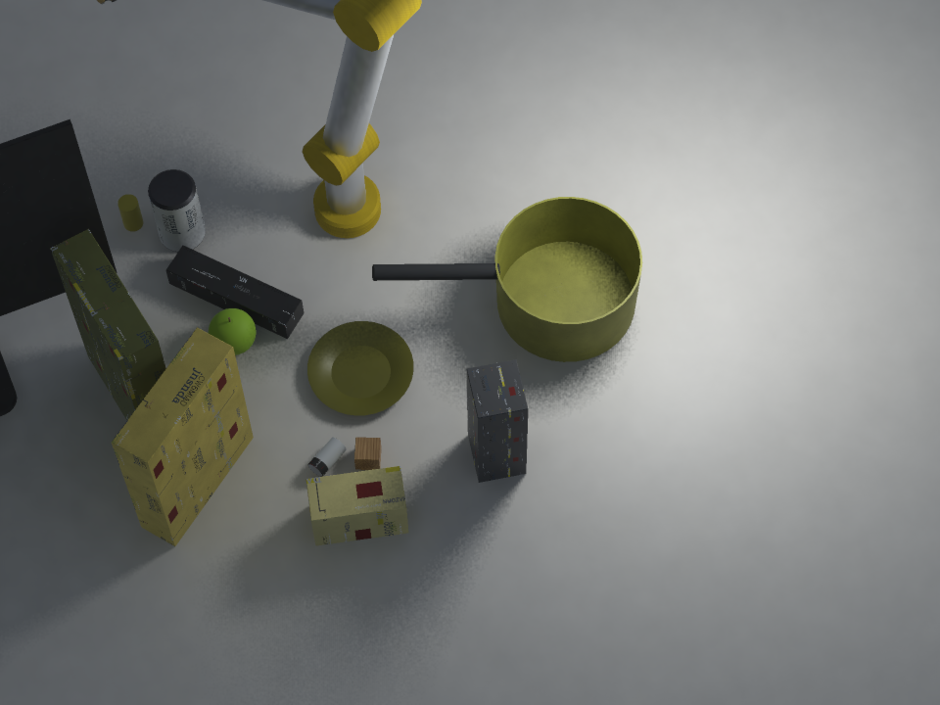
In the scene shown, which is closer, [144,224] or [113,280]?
[113,280]

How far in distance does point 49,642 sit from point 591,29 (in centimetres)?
121.1

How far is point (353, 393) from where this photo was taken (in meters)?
3.019

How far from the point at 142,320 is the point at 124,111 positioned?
0.603 m

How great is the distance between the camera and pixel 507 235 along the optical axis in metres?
3.028

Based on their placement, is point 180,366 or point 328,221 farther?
point 328,221

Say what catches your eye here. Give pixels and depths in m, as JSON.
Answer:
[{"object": "battery", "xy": [327, 456], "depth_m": 2.952}, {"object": "box", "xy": [109, 322], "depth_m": 2.739}]

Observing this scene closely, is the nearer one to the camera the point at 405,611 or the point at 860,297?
the point at 405,611

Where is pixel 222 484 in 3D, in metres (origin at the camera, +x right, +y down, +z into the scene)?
(-0.332, 0.177, 2.962)

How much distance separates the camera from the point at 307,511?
294.2 cm

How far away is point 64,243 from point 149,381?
0.205 m

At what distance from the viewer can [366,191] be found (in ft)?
10.282

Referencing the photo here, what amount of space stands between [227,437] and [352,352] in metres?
0.242

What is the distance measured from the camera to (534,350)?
3037 mm

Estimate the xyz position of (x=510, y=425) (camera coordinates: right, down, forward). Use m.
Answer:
(0.052, 0.093, 2.822)

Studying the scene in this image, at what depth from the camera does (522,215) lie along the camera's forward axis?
3029 millimetres

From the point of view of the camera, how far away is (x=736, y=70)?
3268 mm

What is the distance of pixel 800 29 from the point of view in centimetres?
330.1
